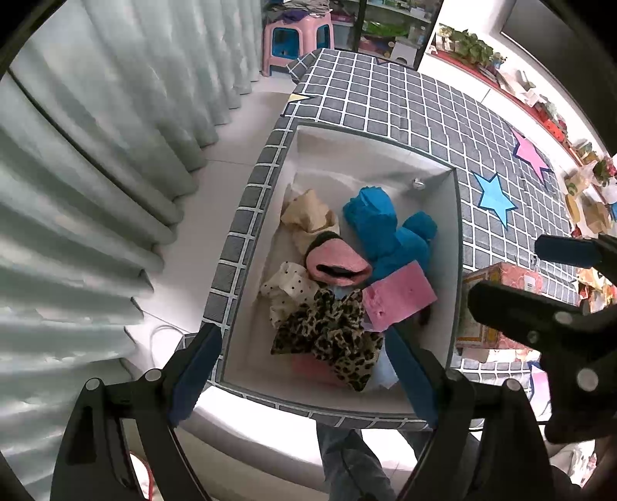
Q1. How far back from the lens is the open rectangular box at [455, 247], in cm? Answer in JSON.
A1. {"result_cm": 21.5}

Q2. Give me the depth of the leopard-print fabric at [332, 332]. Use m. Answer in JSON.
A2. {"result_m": 0.193}

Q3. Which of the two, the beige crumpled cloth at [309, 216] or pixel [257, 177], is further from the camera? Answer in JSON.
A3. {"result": "pixel [257, 177]"}

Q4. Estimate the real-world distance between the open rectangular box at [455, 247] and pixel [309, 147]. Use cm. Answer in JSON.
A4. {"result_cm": 21.1}

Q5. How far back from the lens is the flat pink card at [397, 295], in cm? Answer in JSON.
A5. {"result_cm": 21.4}

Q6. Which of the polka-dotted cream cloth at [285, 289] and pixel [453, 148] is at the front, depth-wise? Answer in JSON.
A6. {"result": "polka-dotted cream cloth at [285, 289]"}

